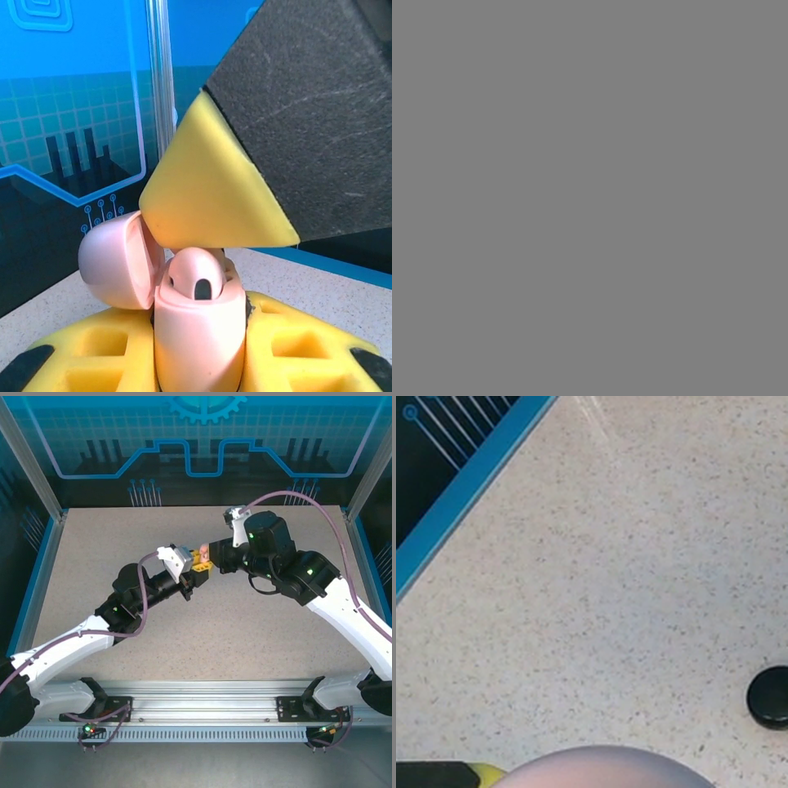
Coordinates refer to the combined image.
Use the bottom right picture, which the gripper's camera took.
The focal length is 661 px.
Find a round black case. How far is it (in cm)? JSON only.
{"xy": [778, 698], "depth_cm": 47.7}
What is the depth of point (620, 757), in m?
0.100
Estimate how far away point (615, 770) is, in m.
0.098
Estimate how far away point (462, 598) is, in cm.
67.9
